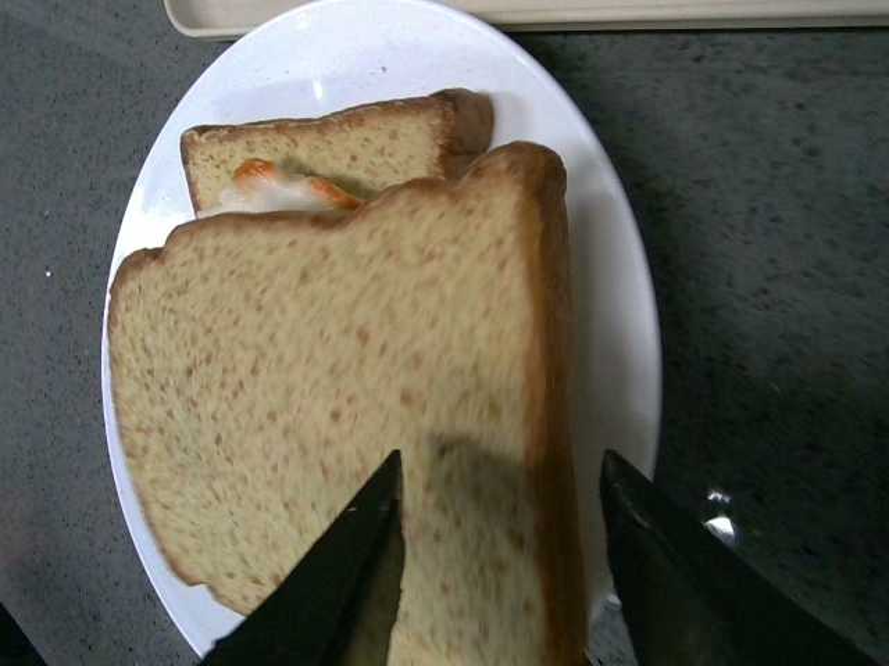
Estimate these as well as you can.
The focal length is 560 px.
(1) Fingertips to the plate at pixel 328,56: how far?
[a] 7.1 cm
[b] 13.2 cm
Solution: b
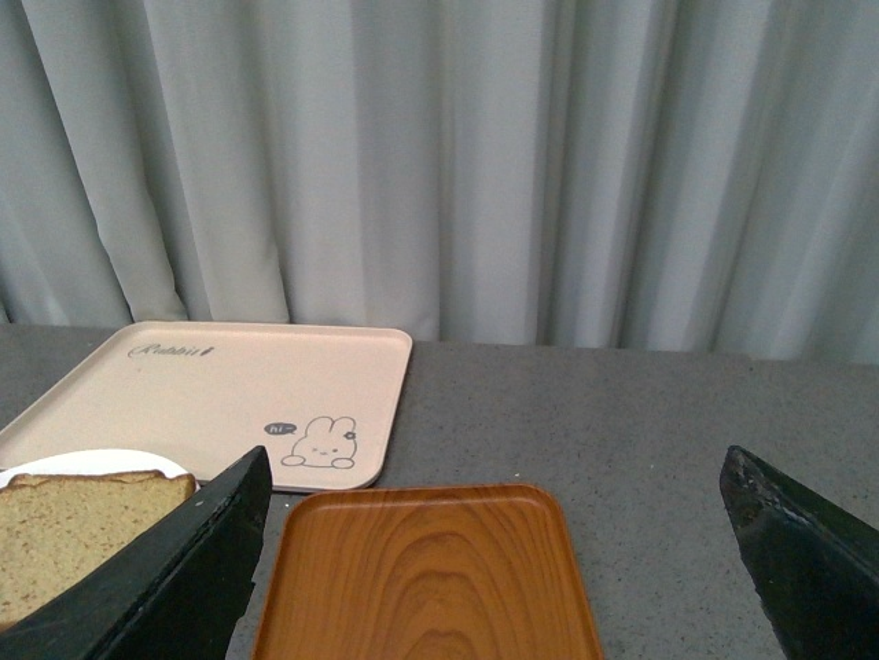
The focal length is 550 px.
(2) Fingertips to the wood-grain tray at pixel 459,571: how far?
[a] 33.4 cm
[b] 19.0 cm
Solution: a
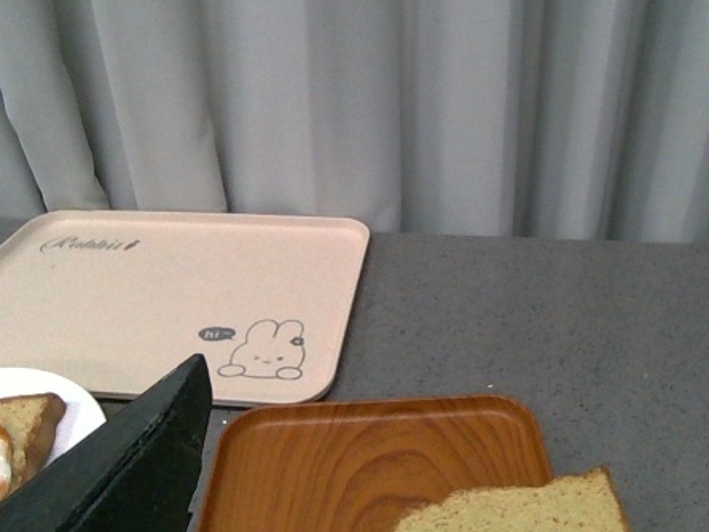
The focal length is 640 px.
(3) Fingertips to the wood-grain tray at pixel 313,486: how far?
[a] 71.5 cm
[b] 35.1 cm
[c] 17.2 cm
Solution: b
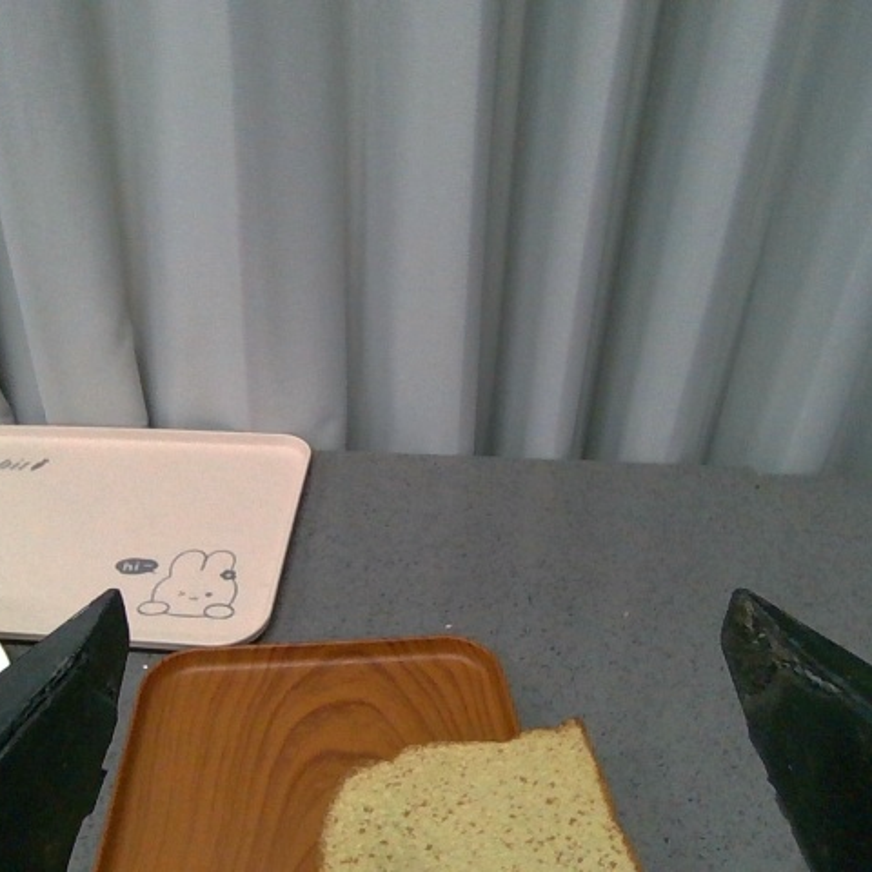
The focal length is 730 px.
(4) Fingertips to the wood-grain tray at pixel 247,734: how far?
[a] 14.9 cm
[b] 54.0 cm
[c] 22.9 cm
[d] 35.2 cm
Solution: d
